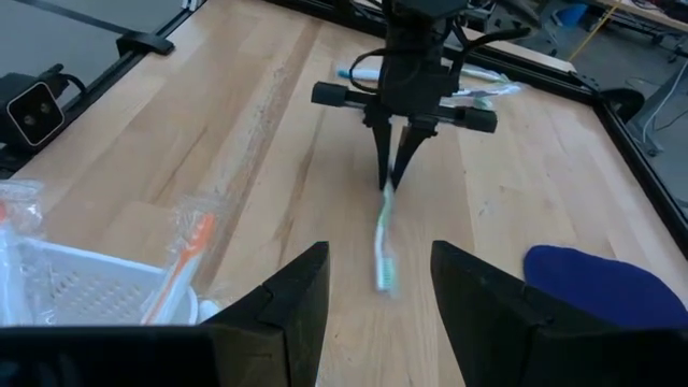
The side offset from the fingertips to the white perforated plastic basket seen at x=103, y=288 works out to 14 cm to the left.
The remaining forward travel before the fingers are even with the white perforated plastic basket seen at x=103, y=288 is 6 cm.
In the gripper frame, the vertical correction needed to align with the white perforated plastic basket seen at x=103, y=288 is 6 cm down.
